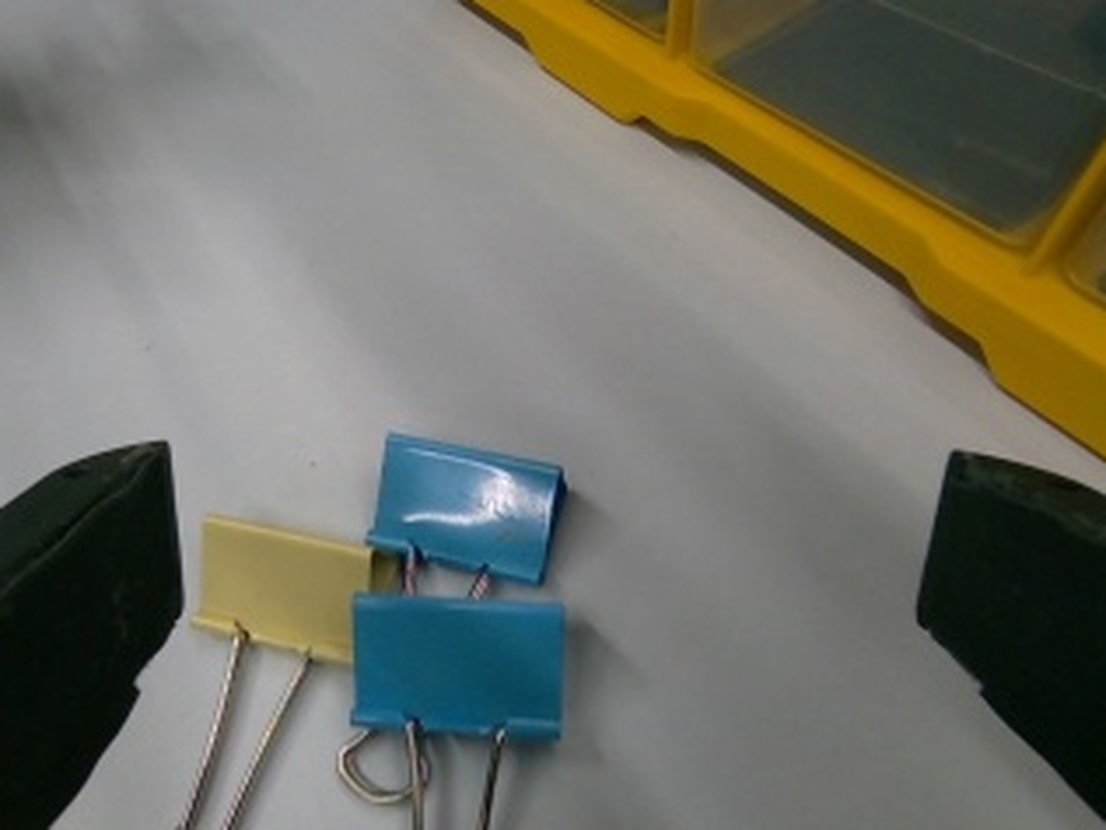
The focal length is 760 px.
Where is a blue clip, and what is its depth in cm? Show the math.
Position in the image: (467, 502)
Edge pixels: (379, 492), (554, 527)
Size in the image = √((554 − 379)² + (527 − 492)²) = 178 px
Physical size ≈ 4.1 cm
Depth = focal length × physical size ÷ size in the image = 760 × 4.1 ÷ 178 = 17.5 cm
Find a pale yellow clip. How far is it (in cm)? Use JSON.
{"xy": [281, 586], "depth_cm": 16.7}
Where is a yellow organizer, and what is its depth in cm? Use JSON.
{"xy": [957, 271], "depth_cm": 17.8}
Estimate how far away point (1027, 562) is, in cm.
7.5
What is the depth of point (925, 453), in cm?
17.8
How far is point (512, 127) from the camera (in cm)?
26.7
